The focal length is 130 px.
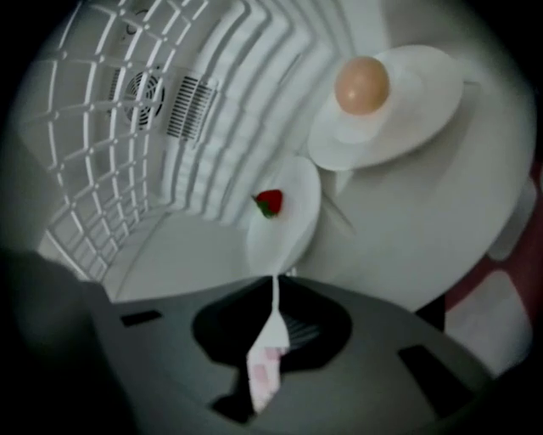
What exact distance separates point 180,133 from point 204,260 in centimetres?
19.1

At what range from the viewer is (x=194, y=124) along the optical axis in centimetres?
13.9

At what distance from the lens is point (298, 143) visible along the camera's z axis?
0.174 m

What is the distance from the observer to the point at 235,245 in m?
0.226

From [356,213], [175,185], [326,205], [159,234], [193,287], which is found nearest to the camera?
[356,213]

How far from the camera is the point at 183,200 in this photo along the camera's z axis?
0.204 metres

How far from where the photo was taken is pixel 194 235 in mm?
194

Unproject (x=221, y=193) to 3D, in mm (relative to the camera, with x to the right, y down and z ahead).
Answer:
(-92, -37, 209)

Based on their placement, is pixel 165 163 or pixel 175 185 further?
pixel 175 185

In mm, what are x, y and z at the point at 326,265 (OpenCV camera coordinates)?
(38, 37, 86)

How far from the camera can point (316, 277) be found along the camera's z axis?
91 mm

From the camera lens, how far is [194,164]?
173 millimetres

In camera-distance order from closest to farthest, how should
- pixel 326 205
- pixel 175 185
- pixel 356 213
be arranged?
pixel 356 213
pixel 326 205
pixel 175 185

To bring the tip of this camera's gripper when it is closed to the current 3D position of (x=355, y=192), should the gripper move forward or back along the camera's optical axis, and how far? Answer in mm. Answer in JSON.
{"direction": "back", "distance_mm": 26}

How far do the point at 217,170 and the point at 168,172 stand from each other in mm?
88

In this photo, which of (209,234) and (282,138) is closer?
(282,138)

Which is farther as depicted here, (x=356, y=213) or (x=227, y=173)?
(x=227, y=173)

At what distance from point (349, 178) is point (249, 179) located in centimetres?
15.4

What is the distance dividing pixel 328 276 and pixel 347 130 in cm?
11.9

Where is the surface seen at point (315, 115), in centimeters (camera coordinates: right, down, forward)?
(5.7, -14.0, 14.9)

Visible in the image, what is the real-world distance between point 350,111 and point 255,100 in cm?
12.2

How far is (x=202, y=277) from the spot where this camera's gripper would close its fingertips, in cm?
11.2

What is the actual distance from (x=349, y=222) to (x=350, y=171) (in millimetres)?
39

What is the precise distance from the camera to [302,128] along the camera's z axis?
16.0 centimetres

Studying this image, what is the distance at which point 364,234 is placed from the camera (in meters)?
0.068

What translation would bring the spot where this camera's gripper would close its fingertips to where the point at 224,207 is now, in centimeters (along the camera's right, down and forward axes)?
(-8.5, -6.6, 12.1)

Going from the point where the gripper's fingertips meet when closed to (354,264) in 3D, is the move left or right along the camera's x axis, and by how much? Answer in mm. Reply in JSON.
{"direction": "right", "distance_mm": 56}
